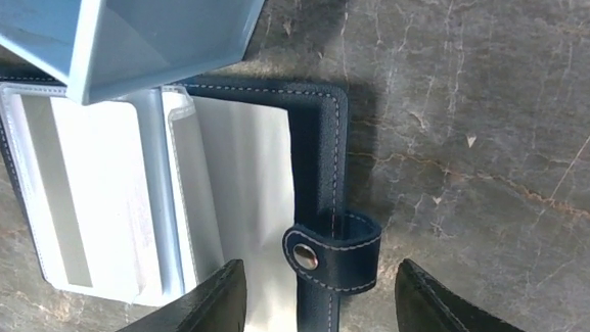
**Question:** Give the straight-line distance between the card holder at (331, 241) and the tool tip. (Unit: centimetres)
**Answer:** around 1.5 centimetres

